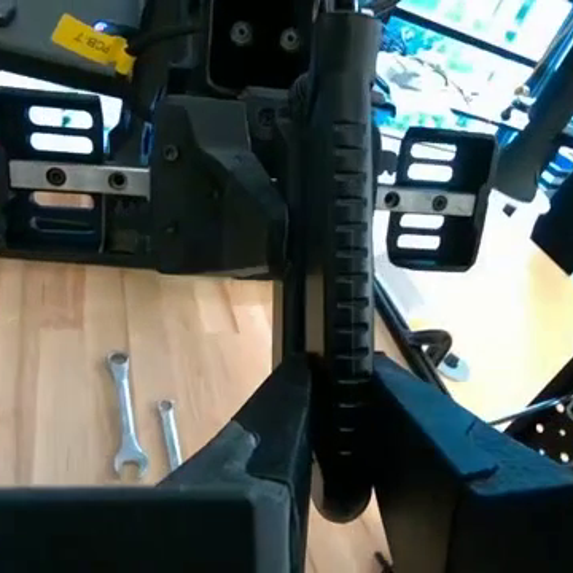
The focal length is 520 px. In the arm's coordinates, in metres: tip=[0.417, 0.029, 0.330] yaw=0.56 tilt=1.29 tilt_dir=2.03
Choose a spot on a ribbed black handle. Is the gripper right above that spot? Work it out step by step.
Ribbed black handle: pixel (344, 343)
Where the gripper would land: (341, 376)
Gap right in the picture ~ -0.005 m
Gap up in the picture ~ -0.005 m (measured parallel to the ground, though from here the point appears above the landing spot)
Picture right, in the arm's axes = (cos(yaw), sin(yaw)) = (cos(0.56), sin(0.56)) = (0.847, 0.531)
Picture up, in the arm's axes = (-sin(yaw), cos(yaw)) = (-0.531, 0.847)
Move = gap right * picture right + gap up * picture up = -0.005 * (0.847, 0.531) + (-0.005) * (-0.531, 0.847) = (-0.002, -0.007) m
Goal = tip + move = (0.417, 0.029) + (-0.002, -0.007) = (0.415, 0.022) m
Distance to move = sqrt((-0.002)**2 + (-0.007)**2) = 0.007 m
Lined up (within 0.02 m)? 0.007 < 0.02, so yes
